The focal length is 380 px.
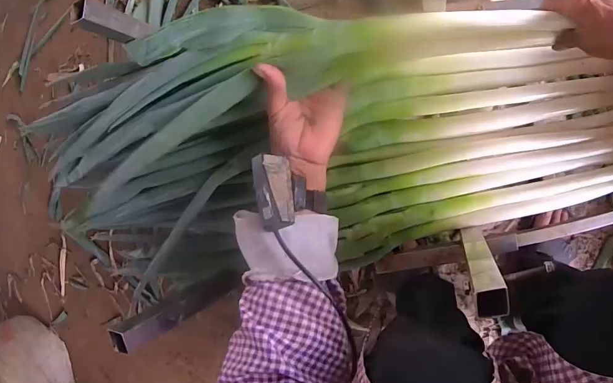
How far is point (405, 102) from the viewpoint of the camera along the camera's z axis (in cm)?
45.2

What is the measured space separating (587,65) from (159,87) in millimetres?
550

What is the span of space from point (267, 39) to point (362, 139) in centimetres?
17.5

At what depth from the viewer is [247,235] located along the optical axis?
15.20 inches

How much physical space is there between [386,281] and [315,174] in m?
0.382

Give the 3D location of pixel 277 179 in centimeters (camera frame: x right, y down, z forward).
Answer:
(-2.7, -1.1, 36.2)

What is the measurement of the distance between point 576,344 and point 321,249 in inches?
9.89

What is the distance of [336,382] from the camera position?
36.2 cm

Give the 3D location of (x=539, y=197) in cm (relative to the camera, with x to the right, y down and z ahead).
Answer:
(28.9, 1.7, 42.2)

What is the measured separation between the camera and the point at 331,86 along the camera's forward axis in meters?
0.439

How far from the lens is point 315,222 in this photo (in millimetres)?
386

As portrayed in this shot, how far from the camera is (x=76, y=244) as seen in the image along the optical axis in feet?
3.417

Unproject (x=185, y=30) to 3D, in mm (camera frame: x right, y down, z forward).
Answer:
(-143, -167, 385)

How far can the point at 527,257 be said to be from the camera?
581 mm

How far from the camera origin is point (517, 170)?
1.402 feet

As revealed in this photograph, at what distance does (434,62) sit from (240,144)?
0.270 metres

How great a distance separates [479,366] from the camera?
0.245m

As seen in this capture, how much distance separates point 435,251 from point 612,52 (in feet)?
1.107
